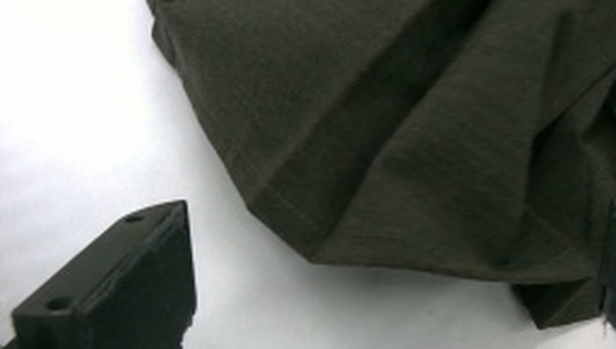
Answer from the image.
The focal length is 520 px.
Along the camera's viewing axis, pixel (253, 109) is 0.174 m out.
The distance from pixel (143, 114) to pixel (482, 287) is 0.168 m.
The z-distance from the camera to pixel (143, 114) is 0.248 m.
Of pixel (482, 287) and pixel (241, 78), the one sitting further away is pixel (482, 287).
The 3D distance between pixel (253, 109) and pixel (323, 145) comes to 0.026 m.
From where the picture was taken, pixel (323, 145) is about 0.167 m away.
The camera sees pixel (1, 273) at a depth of 0.208 m.
